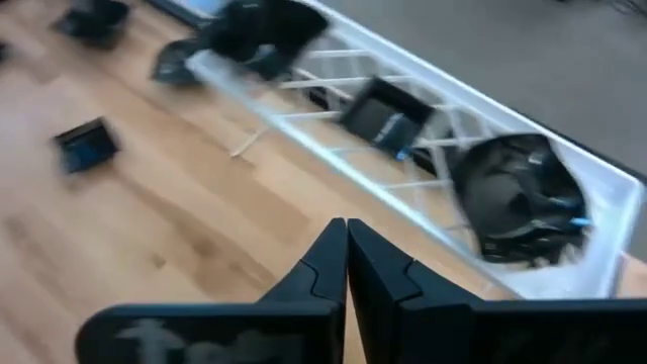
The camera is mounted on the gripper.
distant one of the spot at pixel <499, 228>, the spot at pixel <500, 293>	The spot at pixel <500, 293>
the spot at pixel <593, 80> / the spot at pixel <362, 36> distance	211.0cm
the spot at pixel <362, 36> or the spot at pixel <554, 225> farther away	The spot at pixel <362, 36>
measured distance the spot at pixel <499, 228> to the spot at pixel <42, 16>	69.3cm
camera range to the spot at pixel <593, 80>	178.3cm
the spot at pixel <42, 16> distance to camera	51.4cm
